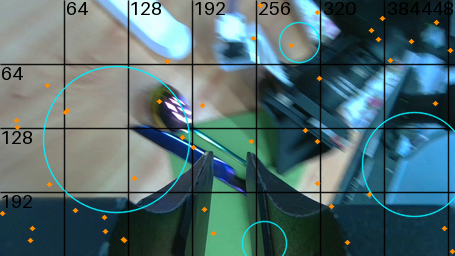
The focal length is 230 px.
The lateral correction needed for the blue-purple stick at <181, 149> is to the left.
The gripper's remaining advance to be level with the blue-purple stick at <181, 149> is 5.1 centimetres.
